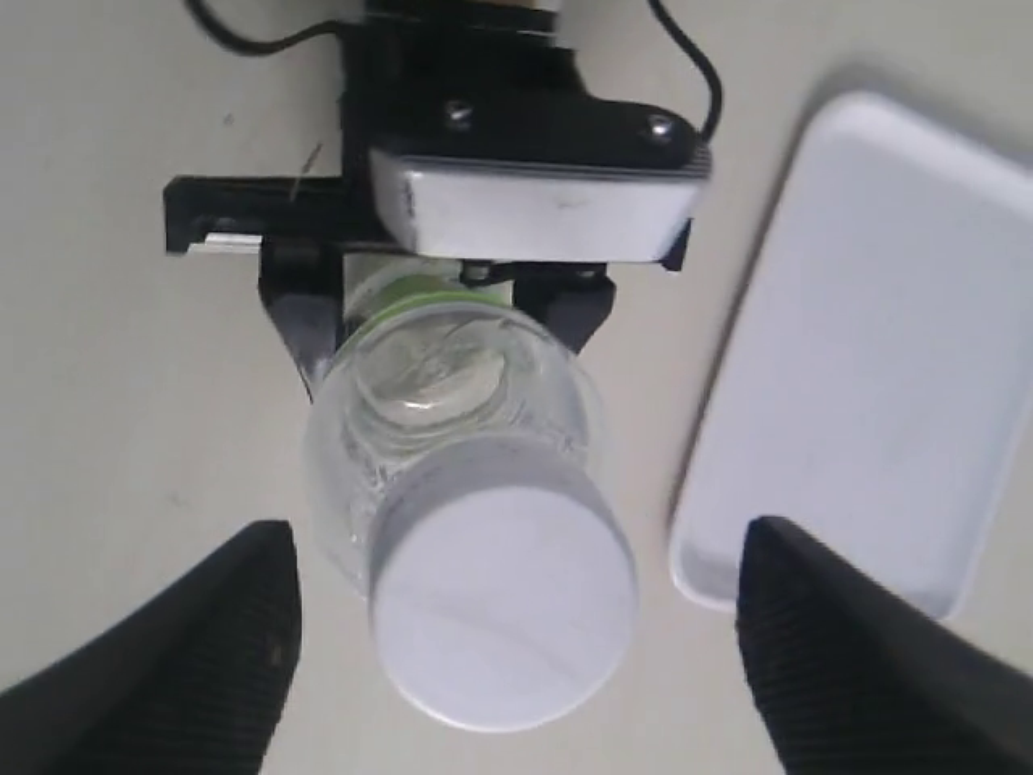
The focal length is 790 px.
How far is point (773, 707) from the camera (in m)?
0.108
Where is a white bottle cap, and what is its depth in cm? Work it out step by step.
Pixel: (504, 593)
Edges: (503, 438), (503, 730)
Apparent size = 730 - 438 = 292 px
Actual size ≈ 4.5 cm
Distance = focal length · actual size / apparent size = 790 · 4.5 / 292 = 12.2 cm
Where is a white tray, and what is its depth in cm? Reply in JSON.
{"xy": [865, 412], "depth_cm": 43.6}
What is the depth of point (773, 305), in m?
0.404
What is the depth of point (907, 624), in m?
0.087
